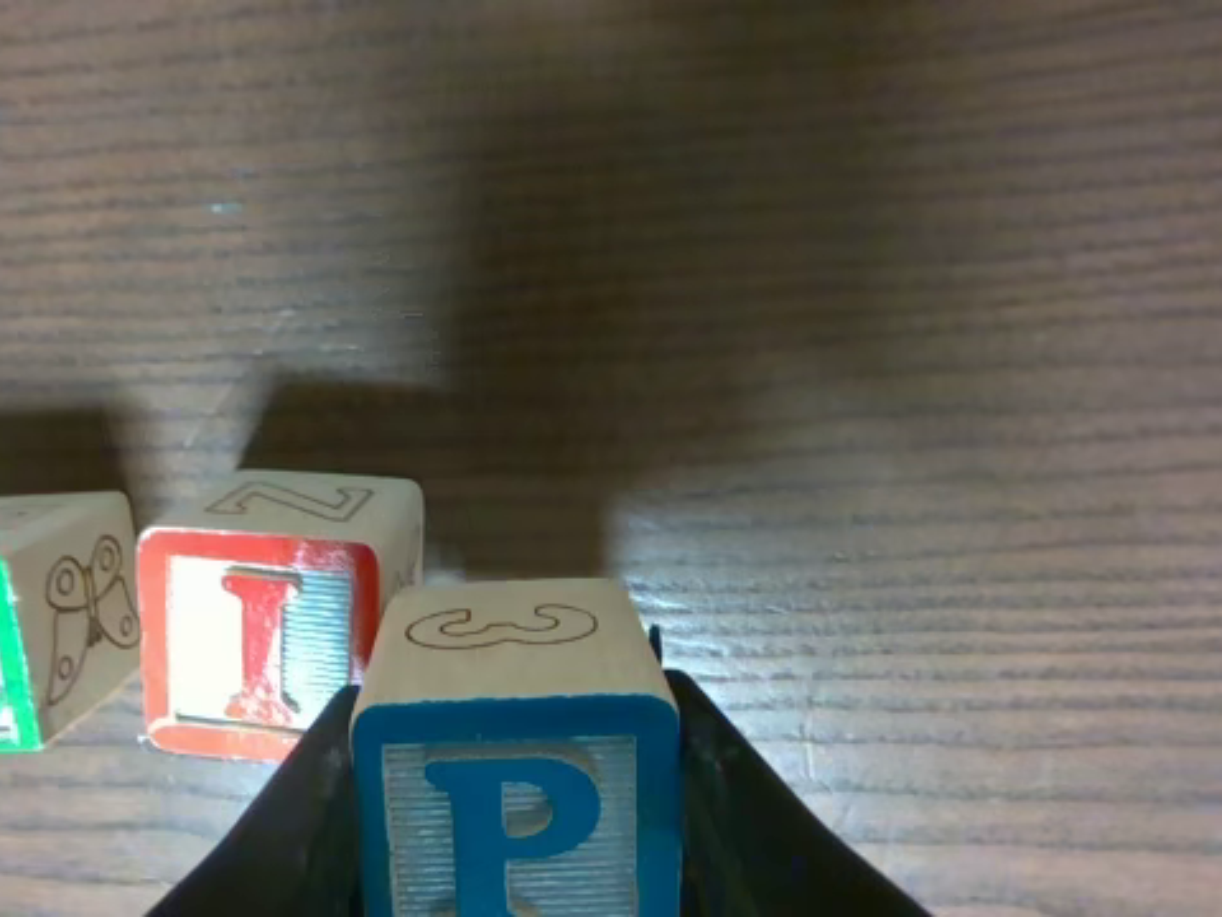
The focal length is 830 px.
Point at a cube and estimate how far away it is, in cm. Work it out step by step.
Location: (515, 727)
Edge pixels: (352, 748), (675, 748)
Apparent span = 675 - 352 = 323 px
True span ≈ 3.0 cm
Depth = focal length * true span / apparent span = 830 * 3.0 / 323 = 7.7 cm
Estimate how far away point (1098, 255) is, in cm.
11.1
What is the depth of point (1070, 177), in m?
0.11
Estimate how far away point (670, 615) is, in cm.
12.7
